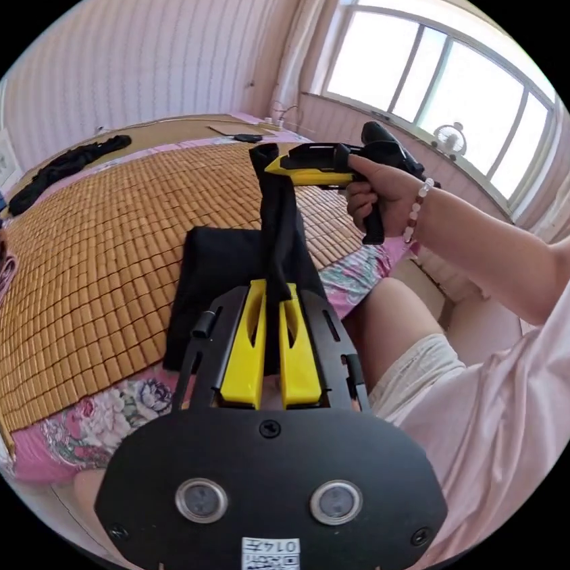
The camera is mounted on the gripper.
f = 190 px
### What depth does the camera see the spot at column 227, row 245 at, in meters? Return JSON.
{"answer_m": 0.415}

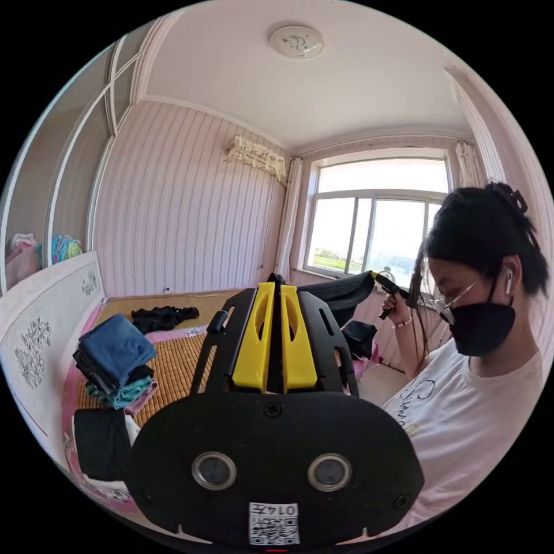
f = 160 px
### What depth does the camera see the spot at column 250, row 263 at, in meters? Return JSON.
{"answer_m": 2.854}

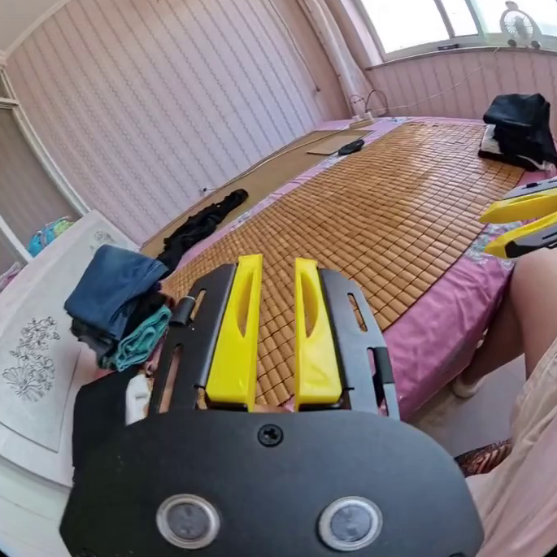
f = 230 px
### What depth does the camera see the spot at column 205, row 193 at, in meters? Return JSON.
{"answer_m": 2.159}

